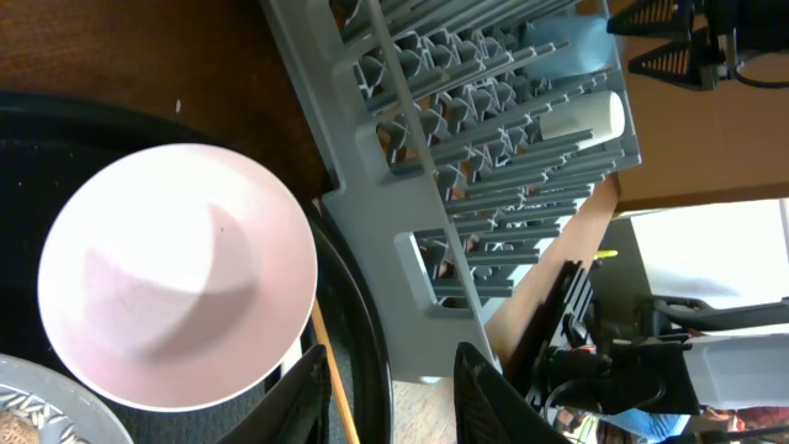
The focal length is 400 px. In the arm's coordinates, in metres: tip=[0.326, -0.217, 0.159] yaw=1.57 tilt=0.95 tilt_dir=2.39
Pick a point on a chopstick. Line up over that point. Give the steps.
Chopstick: pixel (322, 333)
Where the gripper would land: (180, 323)
Gap right in the picture ≈ 0.088 m
Gap up in the picture ≈ -0.010 m
Picture right, in the arm's axes = (cos(yaw), sin(yaw)) = (cos(1.57), sin(1.57)) = (0.001, 1.000)
Picture up, in the arm's axes = (-sin(yaw), cos(yaw)) = (-1.000, 0.001)
Move = gap right × picture right + gap up × picture up = 0.088 × (0.001, 1.000) + (-0.010) × (-1.000, 0.001) = (0.010, 0.088) m
Target = tip + move = (0.326, -0.217) + (0.010, 0.088) = (0.336, -0.129) m
Distance to move = √(0.010² + 0.088²) = 0.089 m
Lined up before moving (within 0.02 m)? 0.089 ≥ 0.02, so no
